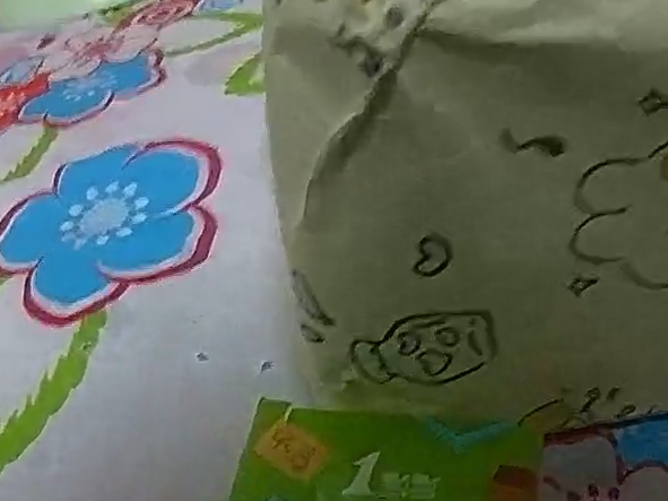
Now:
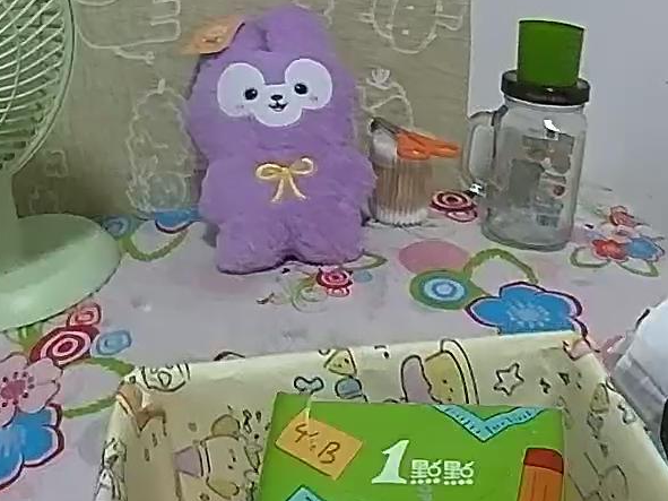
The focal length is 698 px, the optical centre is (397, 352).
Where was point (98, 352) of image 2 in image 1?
[204, 11]
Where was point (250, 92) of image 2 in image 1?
out of view
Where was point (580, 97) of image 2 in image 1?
out of view
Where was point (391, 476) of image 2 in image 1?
moved
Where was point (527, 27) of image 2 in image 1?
out of view
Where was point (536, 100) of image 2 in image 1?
out of view
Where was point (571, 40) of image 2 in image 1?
out of view
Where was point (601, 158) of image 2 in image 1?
out of view
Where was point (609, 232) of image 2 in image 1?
out of view
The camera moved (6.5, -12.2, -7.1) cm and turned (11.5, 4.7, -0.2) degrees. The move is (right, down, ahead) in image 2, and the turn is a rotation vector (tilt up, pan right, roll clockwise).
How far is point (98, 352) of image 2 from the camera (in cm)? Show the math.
Same point in image 1: (204, 11)
Lens distortion: too large to triangulate
Depth by eye ≈ 44.7 cm
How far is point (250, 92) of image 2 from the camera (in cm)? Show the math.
Same point in image 1: out of view, so can't triangulate
Depth by eye ≈ 50.9 cm
